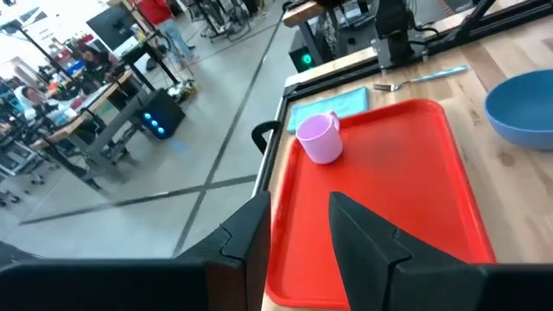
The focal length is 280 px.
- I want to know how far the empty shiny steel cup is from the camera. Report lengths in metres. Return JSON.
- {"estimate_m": null}
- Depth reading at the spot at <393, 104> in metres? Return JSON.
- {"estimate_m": 0.65}
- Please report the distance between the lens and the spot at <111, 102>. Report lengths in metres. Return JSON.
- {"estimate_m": 3.44}
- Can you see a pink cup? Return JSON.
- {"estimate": true}
